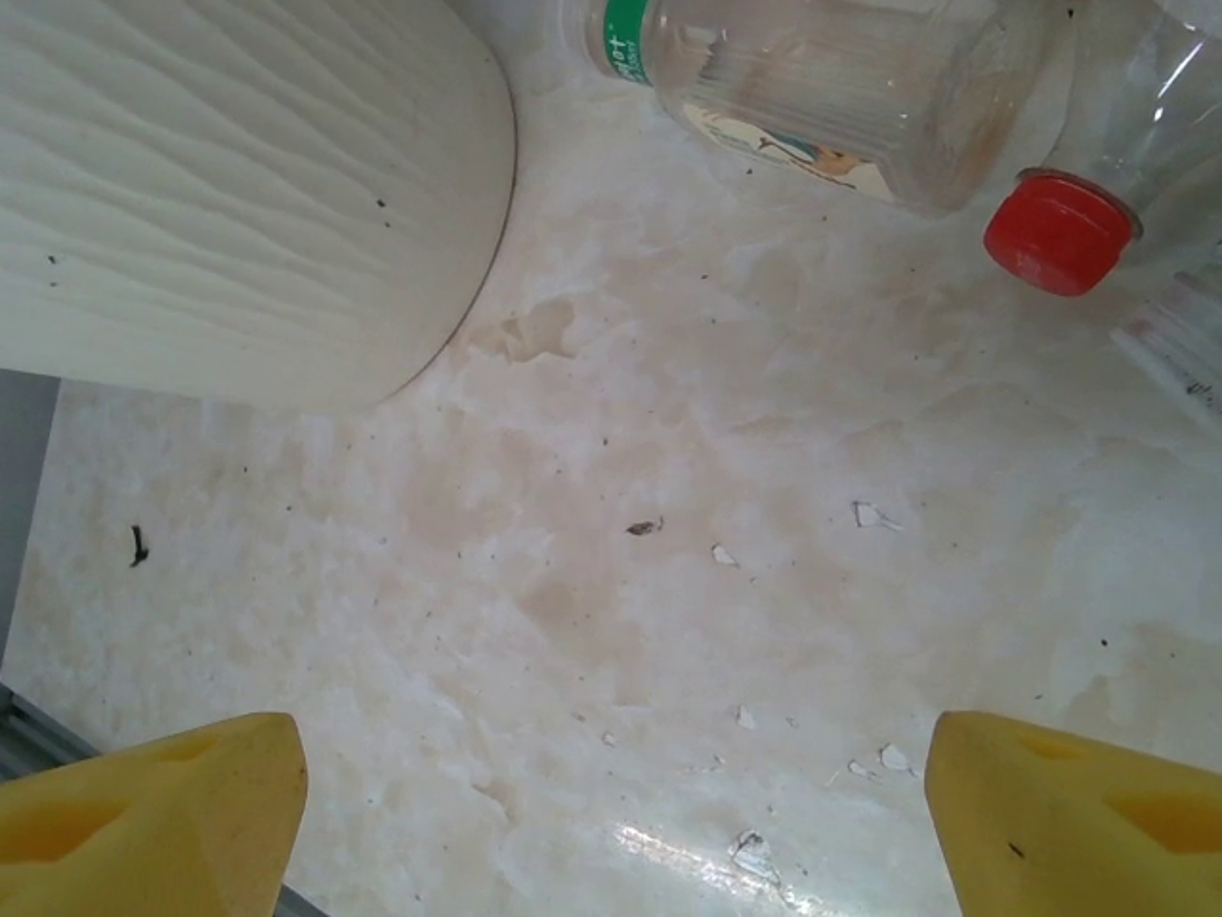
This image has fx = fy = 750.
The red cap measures 30 mm across.
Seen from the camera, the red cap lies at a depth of 177 mm.
